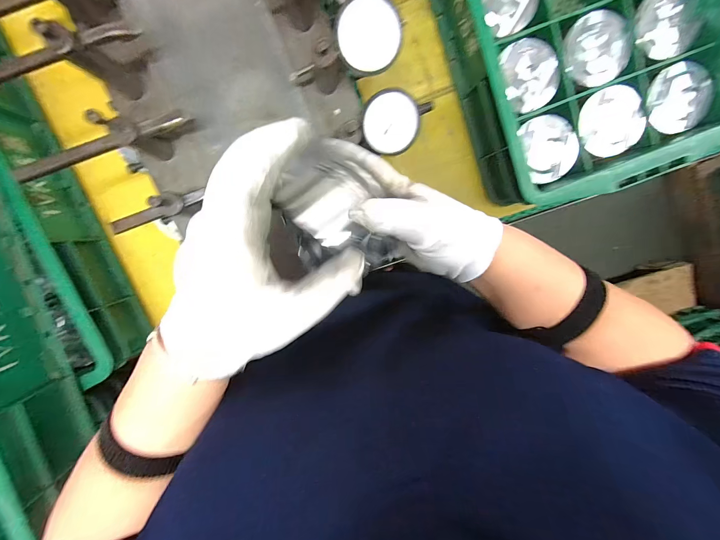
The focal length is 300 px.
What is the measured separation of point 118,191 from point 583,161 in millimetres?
657

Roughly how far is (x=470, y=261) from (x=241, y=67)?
0.900 ft

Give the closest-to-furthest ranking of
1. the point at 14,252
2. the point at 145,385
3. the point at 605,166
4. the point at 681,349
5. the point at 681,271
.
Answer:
1. the point at 145,385
2. the point at 681,349
3. the point at 14,252
4. the point at 605,166
5. the point at 681,271

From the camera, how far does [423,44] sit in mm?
432

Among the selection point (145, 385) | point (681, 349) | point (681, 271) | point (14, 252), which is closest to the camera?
point (145, 385)

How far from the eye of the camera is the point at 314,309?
0.178 m

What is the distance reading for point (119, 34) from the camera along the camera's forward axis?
0.736 feet

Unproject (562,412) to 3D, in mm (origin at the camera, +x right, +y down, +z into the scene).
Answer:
(124, 87, 186)

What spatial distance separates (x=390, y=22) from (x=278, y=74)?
0.112m

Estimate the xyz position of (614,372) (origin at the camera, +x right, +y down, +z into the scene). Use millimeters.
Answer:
(199, 80, 238)

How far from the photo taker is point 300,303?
177mm

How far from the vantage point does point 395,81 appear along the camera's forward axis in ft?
1.458

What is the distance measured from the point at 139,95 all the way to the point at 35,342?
28.1 centimetres

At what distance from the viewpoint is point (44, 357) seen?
1.080 ft

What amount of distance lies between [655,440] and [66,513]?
0.367 meters

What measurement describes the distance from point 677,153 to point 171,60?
0.581 metres

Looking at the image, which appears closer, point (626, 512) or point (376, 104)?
point (626, 512)

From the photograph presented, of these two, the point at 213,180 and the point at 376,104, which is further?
the point at 376,104

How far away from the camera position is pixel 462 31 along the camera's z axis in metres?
0.391

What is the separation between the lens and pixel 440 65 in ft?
1.430

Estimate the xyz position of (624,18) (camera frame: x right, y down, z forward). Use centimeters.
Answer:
(34.6, -32.8, 39.7)

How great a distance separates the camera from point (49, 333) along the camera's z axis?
1.115 feet

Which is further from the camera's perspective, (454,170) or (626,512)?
(454,170)
